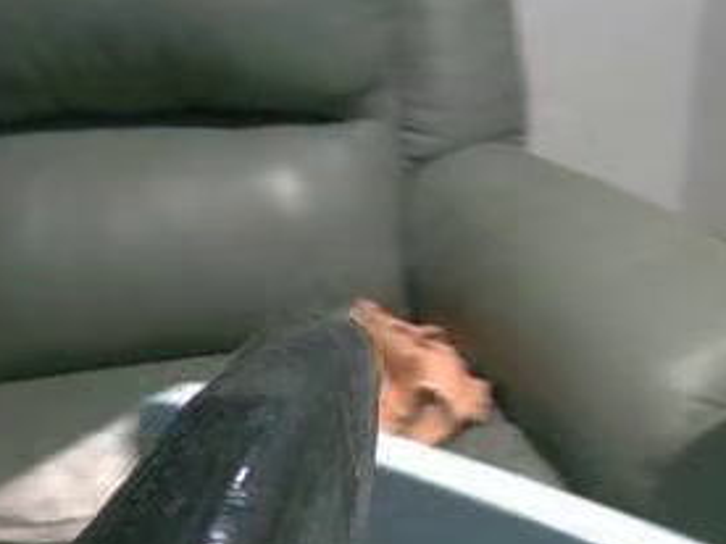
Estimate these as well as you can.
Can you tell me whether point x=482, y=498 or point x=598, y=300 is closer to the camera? point x=482, y=498
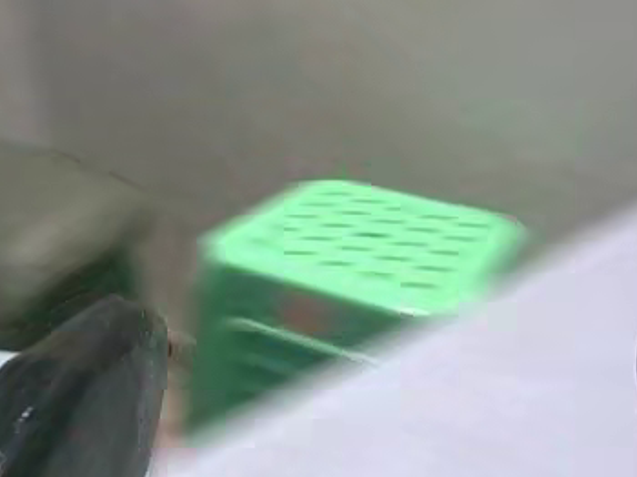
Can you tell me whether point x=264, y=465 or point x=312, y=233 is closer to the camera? point x=264, y=465
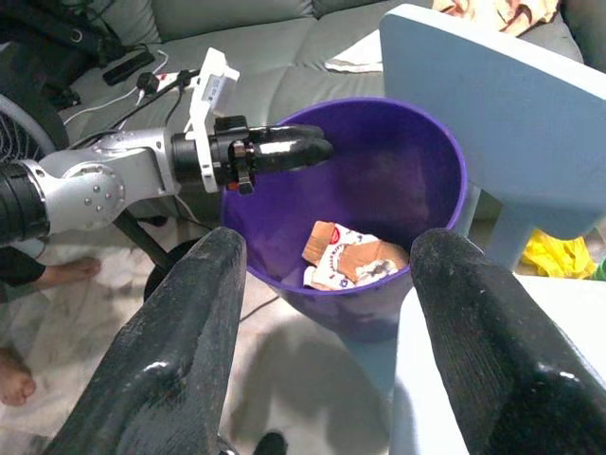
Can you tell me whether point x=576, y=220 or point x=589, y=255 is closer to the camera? point x=576, y=220
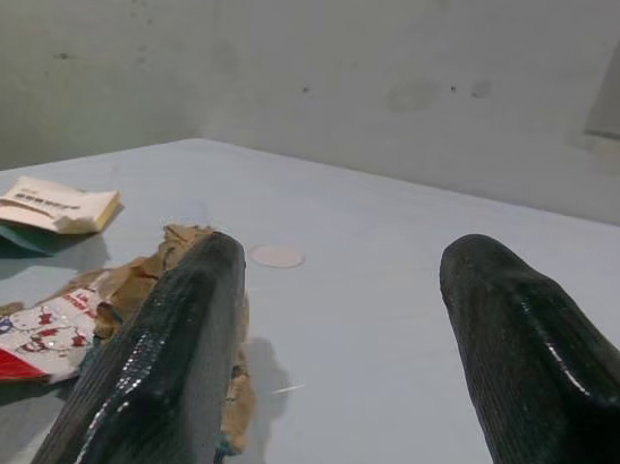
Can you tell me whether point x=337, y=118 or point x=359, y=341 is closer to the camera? point x=359, y=341
